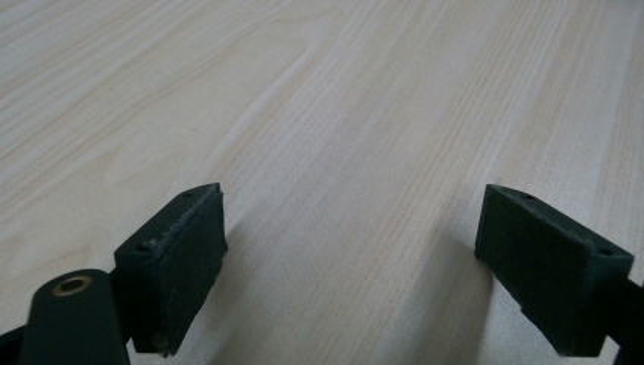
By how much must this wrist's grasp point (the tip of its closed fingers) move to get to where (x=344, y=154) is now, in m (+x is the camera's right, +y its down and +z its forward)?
(-0.002, -0.018, 0.007)

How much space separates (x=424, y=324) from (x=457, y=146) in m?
0.064

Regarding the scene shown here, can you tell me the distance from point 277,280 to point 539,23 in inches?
6.61

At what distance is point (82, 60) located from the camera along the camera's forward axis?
143 millimetres

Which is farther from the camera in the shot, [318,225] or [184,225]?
[318,225]

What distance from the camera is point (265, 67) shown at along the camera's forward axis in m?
0.141

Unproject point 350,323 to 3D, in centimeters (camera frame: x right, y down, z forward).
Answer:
(0.8, 4.0, 9.3)

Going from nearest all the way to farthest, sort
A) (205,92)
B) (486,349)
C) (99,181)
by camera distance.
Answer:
(486,349) < (99,181) < (205,92)

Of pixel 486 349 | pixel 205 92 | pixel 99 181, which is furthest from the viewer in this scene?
pixel 205 92

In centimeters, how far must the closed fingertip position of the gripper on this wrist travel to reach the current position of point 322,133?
3.0

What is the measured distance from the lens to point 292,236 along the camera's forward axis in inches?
4.15

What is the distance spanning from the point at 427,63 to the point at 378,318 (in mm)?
107

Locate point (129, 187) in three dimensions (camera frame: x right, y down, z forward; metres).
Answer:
(-0.066, 0.002, 0.113)

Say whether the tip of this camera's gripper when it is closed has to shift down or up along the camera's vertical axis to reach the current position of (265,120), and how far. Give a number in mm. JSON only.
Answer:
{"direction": "up", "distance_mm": 31}

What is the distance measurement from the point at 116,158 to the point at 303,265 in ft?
0.258

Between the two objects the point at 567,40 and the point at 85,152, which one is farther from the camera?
the point at 567,40

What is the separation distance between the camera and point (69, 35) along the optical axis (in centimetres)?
15.1

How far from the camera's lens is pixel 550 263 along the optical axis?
67 mm

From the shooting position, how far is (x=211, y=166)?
117mm

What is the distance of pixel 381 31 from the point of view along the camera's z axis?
0.153m

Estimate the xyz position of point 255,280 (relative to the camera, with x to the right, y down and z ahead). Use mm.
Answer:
(-20, 29, 99)

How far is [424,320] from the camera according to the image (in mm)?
94

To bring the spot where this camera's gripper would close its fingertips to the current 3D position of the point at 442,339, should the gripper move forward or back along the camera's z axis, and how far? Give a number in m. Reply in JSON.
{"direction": "back", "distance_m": 0.022}

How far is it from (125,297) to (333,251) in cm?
5.8

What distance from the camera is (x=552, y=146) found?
0.122 m

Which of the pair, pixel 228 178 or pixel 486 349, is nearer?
pixel 486 349

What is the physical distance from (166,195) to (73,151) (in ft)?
0.138
